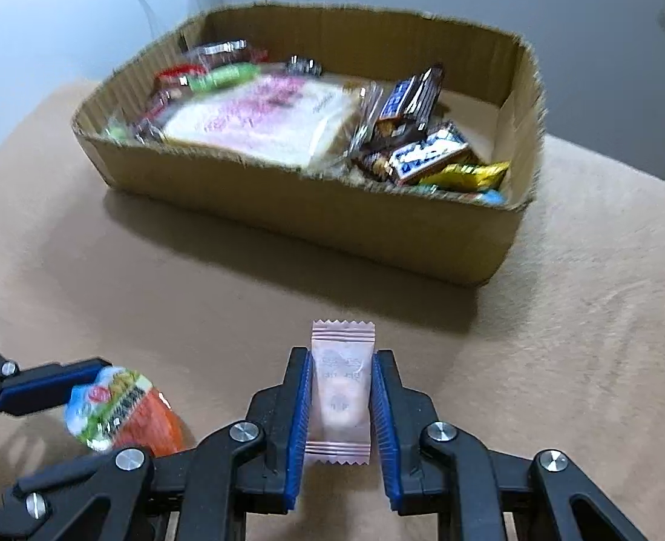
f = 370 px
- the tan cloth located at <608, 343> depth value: 147mm.
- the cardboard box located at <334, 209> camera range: 146mm.
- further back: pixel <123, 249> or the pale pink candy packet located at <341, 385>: Pixel <123, 249>.
